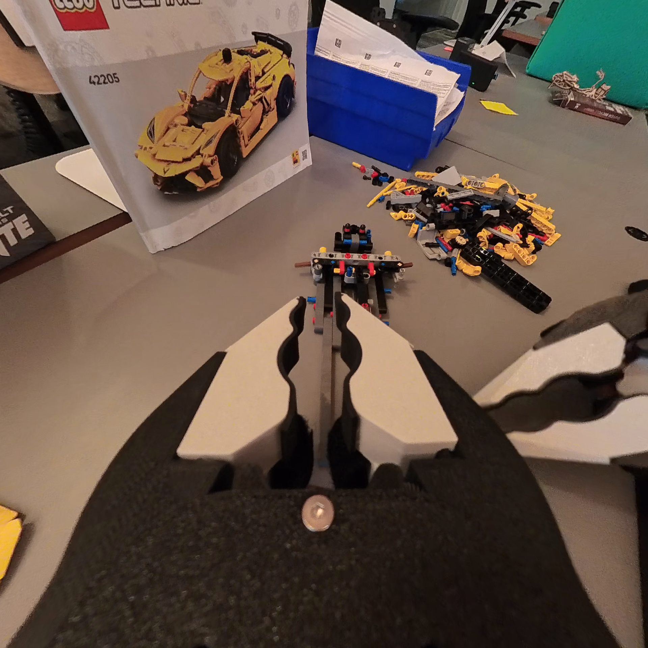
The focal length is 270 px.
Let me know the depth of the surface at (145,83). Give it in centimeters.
About 19.6 centimeters
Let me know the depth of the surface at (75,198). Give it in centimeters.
About 30.3 centimeters
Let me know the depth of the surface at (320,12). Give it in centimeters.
About 94.1 centimeters
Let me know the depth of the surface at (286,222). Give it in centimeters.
About 32.5 centimeters
